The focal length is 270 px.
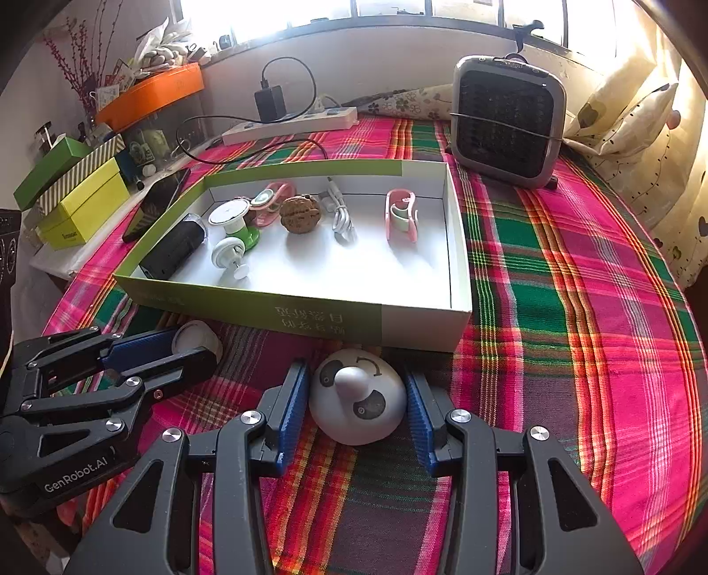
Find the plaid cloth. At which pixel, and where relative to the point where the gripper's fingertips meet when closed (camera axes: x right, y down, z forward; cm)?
(575, 310), offset (14.4, -2.8, 0.4)

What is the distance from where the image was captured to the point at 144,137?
1.244 feet

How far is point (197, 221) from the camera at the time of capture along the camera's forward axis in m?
0.195

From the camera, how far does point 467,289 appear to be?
4.26 inches

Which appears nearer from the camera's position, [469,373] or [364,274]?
[469,373]

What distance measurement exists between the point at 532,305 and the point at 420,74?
0.480m

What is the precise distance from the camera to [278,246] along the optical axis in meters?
0.194

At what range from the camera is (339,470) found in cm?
10.0

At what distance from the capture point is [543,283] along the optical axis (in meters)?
0.150

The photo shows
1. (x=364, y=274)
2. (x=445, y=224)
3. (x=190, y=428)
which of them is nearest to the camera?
(x=190, y=428)

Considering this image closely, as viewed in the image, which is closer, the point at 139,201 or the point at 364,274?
the point at 364,274

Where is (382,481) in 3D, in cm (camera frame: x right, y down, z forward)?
(1.3, 7.8, 9.5)

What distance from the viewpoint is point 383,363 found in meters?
0.110

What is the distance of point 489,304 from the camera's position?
14.4cm

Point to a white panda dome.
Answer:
(357, 396)

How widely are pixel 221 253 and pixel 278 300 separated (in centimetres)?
7.7

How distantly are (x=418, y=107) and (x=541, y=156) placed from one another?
281mm

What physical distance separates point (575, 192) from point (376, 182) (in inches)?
9.93

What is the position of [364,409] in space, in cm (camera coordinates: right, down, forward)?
(0.5, 4.3, 9.7)
